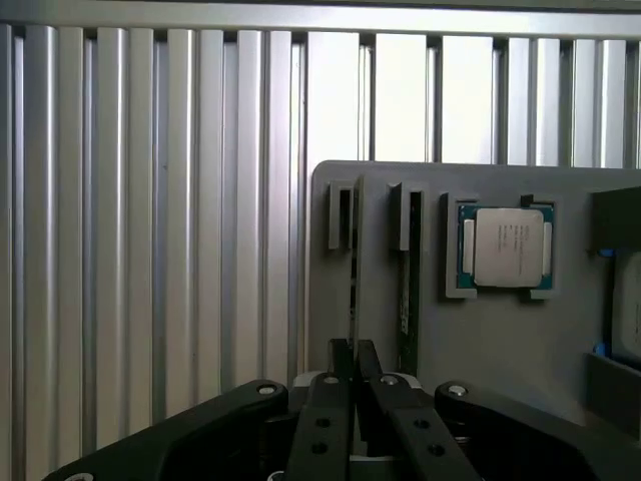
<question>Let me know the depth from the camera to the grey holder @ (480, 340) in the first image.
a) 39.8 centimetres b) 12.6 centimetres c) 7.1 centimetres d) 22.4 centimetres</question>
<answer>d) 22.4 centimetres</answer>
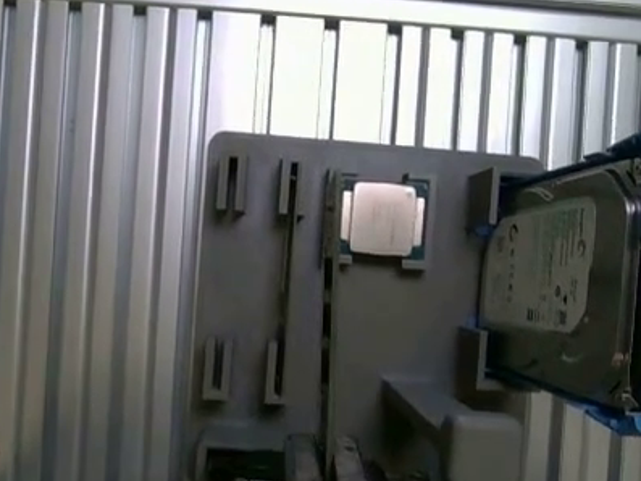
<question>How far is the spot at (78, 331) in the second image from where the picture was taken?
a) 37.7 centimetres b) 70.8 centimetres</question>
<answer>a) 37.7 centimetres</answer>
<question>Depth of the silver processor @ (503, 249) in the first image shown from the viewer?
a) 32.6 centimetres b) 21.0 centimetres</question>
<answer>b) 21.0 centimetres</answer>
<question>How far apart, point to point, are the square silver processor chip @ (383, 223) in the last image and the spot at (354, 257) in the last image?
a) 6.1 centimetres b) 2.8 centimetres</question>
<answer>b) 2.8 centimetres</answer>
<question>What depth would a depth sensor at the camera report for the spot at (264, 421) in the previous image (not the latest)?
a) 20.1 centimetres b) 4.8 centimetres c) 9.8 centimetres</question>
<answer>c) 9.8 centimetres</answer>
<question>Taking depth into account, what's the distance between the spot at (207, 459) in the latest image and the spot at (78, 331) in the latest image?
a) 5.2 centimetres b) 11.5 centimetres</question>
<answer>b) 11.5 centimetres</answer>
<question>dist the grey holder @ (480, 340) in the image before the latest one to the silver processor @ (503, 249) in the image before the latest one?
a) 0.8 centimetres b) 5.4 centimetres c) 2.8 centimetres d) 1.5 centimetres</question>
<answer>b) 5.4 centimetres</answer>
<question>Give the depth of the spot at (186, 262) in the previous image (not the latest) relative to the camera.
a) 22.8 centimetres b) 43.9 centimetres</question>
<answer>a) 22.8 centimetres</answer>
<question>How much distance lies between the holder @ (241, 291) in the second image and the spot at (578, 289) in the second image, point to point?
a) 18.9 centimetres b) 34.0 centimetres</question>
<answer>a) 18.9 centimetres</answer>
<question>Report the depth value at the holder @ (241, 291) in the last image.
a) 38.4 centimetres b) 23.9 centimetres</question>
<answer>a) 38.4 centimetres</answer>
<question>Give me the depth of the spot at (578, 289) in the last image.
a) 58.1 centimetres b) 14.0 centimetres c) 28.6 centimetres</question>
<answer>c) 28.6 centimetres</answer>
